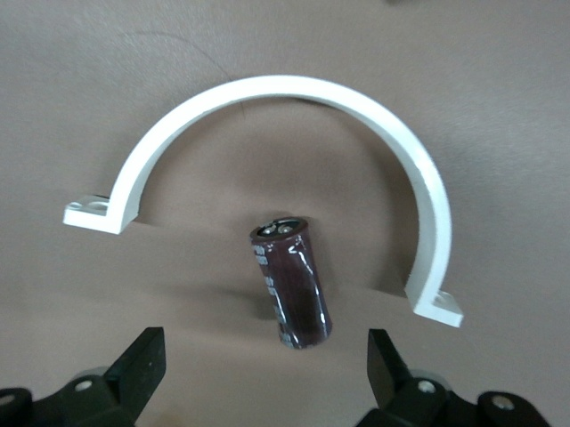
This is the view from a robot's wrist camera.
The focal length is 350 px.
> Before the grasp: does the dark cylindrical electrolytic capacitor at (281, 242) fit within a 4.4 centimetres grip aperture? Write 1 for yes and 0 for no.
1
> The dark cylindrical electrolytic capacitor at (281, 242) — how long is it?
I'd put the dark cylindrical electrolytic capacitor at (281, 242) at 6.7 centimetres.
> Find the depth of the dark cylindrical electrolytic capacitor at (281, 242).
Roughly 15.9 centimetres.
